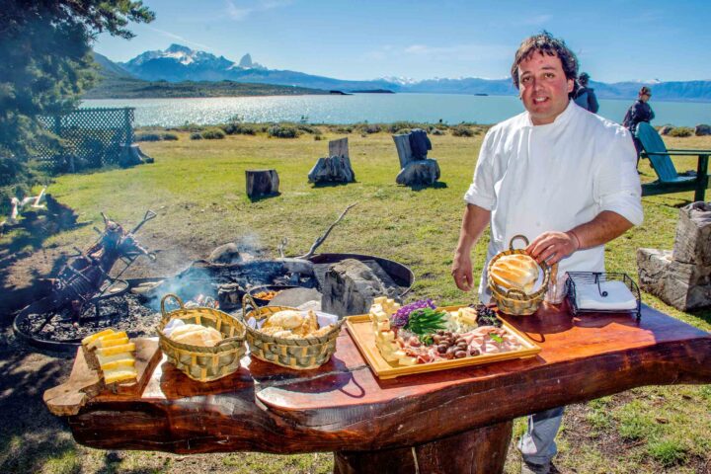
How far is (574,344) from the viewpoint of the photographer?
2545mm

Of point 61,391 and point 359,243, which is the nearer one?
point 61,391

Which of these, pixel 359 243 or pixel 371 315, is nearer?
pixel 371 315

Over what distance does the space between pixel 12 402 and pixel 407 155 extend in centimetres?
1230

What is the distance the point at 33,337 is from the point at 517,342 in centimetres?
492

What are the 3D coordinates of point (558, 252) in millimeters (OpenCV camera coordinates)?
(1106, 83, 2746)

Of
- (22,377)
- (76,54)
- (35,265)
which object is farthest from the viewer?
(76,54)

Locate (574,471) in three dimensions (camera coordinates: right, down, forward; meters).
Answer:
(1.55, 1.66, 3.57)

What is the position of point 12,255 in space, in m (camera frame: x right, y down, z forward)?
(-5.87, 0.31, 8.62)

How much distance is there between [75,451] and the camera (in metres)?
3.85

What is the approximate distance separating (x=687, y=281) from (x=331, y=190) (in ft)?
30.7

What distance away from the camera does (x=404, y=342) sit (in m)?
2.42

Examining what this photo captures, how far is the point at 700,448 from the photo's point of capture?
12.1ft

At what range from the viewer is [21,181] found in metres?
8.88

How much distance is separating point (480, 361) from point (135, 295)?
5091 millimetres

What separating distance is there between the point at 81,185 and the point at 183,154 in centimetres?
759

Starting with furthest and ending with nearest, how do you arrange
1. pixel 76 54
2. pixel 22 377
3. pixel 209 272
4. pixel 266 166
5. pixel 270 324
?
pixel 266 166, pixel 76 54, pixel 209 272, pixel 22 377, pixel 270 324

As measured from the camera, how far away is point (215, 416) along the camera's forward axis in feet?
6.70

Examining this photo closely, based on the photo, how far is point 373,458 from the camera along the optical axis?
8.90 feet

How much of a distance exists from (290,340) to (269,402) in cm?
26

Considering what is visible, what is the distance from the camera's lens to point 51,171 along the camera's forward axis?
1716cm

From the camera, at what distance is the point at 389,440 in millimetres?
2092

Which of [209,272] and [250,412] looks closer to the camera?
[250,412]
